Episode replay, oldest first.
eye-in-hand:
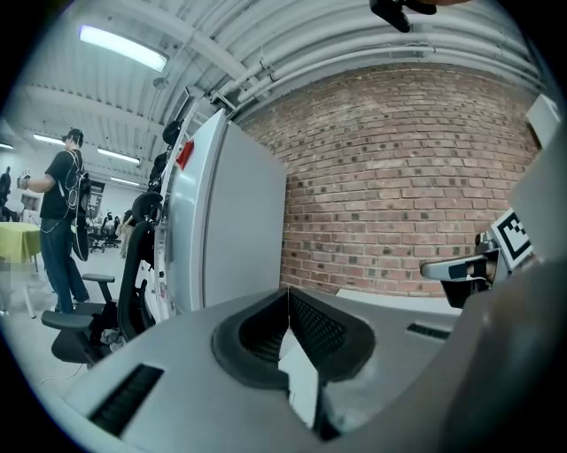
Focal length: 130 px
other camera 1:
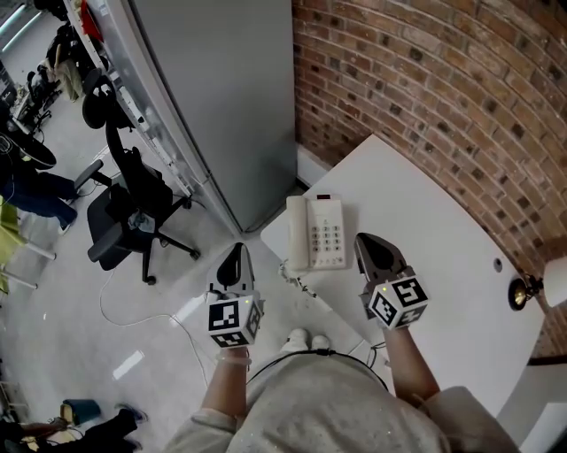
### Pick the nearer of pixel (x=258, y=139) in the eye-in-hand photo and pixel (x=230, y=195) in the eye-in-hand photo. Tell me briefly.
Pretty sure it's pixel (x=230, y=195) in the eye-in-hand photo.

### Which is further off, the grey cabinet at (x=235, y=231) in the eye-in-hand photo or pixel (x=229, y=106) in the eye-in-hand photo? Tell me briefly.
Pixel (x=229, y=106) in the eye-in-hand photo is further.

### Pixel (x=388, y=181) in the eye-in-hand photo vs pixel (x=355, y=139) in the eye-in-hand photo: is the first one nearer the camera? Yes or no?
yes

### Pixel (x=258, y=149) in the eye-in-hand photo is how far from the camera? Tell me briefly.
Roughly 62.4 cm from the viewpoint.

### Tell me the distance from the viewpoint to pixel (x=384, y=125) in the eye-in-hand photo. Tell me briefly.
Approximately 59.3 cm.

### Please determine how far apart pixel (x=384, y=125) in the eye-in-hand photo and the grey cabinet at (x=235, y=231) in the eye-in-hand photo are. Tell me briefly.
Looks like 102.4 cm.

